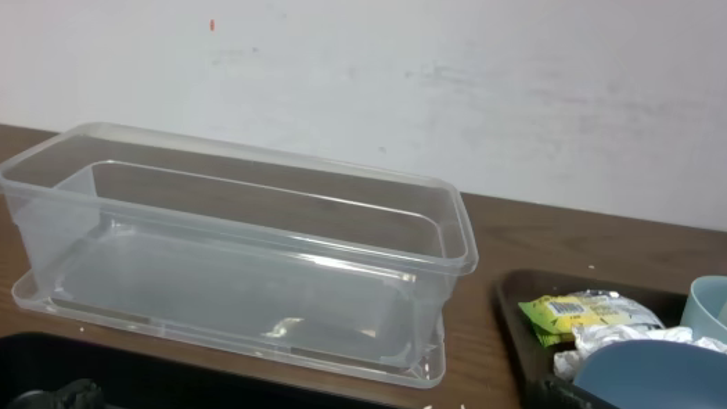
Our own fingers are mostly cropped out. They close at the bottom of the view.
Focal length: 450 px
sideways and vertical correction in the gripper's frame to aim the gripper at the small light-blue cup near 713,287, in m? 0.338 m right; 0.127 m down.
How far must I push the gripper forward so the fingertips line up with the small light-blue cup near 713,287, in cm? 25.0 cm.
